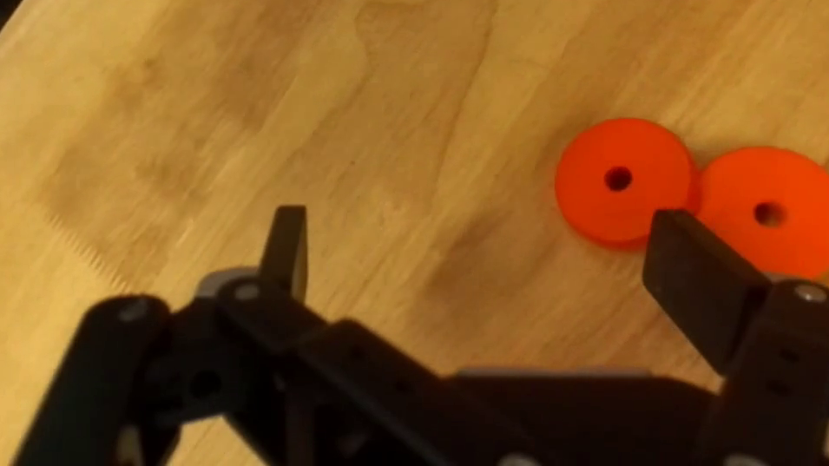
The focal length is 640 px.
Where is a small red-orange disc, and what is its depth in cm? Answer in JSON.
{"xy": [626, 173], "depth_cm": 18.0}
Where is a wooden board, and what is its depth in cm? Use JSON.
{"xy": [332, 24], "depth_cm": 23.4}
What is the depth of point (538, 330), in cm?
18.4
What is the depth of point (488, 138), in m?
0.204
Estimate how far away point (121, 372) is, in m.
0.093
